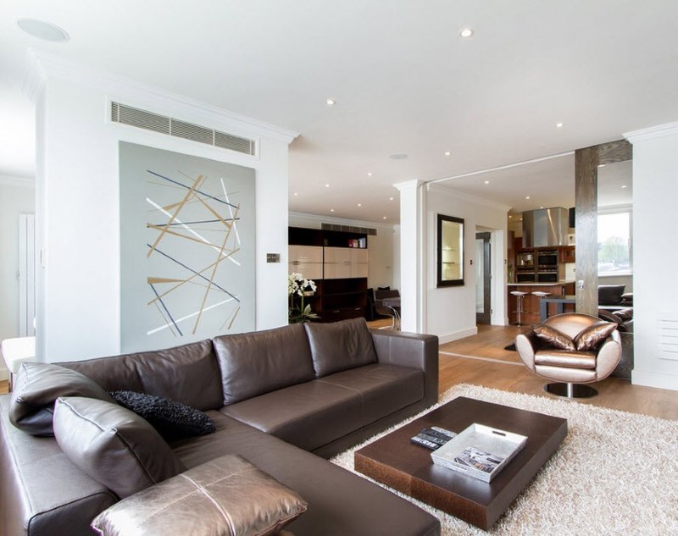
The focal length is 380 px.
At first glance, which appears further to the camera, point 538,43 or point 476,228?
point 476,228

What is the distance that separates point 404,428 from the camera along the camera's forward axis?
2.23 m

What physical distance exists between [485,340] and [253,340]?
493cm

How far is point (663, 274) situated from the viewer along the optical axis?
382cm

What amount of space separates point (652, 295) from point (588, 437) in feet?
6.98

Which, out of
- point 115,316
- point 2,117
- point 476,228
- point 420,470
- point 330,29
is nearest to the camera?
point 420,470

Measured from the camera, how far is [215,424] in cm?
208

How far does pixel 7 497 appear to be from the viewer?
1238 millimetres

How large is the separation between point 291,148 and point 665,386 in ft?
15.2

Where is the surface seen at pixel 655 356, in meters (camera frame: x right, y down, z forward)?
(3.26, 0.92, 3.90)

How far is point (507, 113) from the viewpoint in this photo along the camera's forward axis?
3371mm

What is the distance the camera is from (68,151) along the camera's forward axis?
2.56 metres

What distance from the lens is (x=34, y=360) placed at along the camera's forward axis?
121 inches

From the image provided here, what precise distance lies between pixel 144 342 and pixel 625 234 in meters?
4.83

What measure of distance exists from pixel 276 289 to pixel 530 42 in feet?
9.17

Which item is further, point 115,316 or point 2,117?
point 2,117

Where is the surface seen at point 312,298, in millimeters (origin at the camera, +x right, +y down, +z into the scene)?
(-624, 714, 8852)

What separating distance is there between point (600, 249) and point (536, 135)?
4.92ft

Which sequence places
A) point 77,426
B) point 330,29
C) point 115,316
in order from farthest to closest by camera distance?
point 115,316, point 330,29, point 77,426

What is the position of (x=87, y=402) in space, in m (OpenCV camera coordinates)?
(-0.84, 0.45, 1.26)

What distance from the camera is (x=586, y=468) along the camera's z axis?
7.37 feet

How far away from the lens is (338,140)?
4066 mm

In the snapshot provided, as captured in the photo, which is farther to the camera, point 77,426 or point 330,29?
point 330,29
